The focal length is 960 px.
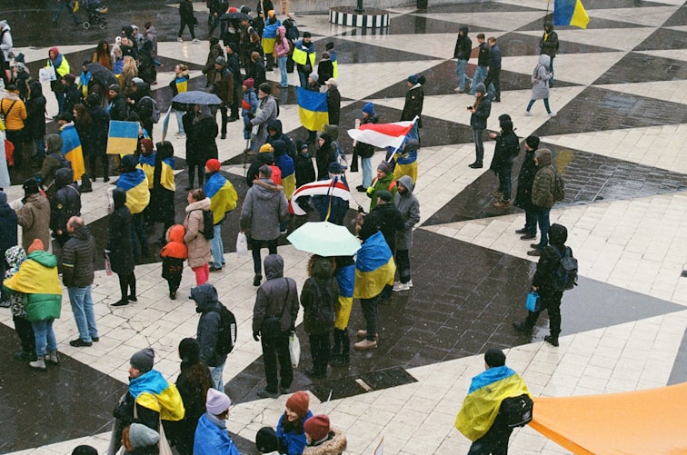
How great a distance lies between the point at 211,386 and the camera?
332 inches

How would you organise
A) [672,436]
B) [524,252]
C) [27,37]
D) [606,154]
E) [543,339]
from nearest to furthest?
[672,436], [543,339], [524,252], [606,154], [27,37]

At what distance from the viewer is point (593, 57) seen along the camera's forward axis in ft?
87.1

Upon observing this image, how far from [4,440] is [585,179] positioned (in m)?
11.1

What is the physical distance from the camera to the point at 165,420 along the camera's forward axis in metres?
8.16

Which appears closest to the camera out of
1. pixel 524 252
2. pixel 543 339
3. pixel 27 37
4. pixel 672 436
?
pixel 672 436

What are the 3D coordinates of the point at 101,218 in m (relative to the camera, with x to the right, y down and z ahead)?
(-3.63, -0.14, 14.50)

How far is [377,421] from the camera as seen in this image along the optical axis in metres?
9.70

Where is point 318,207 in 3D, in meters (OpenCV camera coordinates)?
(-0.36, -0.29, 13.80)

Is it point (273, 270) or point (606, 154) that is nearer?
point (273, 270)

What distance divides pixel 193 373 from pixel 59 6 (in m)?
21.2

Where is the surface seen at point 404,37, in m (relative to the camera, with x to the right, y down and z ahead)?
(1.80, -5.58, 28.07)

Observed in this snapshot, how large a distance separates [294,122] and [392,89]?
3532 mm

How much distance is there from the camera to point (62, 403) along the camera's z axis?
9.89 meters

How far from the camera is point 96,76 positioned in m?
16.2

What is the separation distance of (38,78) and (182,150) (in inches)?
219

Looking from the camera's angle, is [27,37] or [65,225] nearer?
[65,225]

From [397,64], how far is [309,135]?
7.00m

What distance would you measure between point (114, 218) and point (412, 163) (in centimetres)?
468

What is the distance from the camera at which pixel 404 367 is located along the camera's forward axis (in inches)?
424

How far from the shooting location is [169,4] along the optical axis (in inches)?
1214

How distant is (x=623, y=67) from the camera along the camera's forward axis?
1005 inches
